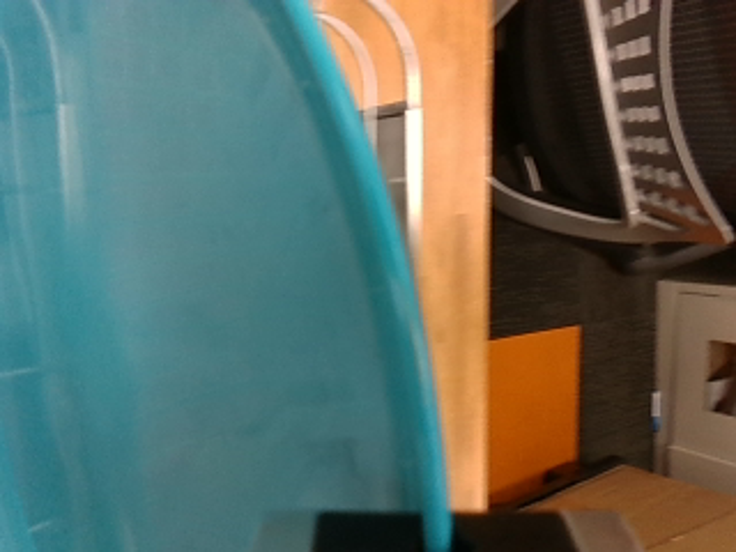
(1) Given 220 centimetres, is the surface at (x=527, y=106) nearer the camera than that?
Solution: yes
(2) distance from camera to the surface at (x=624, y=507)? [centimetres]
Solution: 148.4 centimetres
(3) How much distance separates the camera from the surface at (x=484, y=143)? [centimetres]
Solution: 56.1 centimetres
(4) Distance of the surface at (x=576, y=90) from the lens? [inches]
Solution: 40.0 inches
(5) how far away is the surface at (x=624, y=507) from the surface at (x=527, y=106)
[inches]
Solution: 36.6 inches
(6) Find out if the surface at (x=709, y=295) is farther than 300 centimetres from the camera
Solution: no
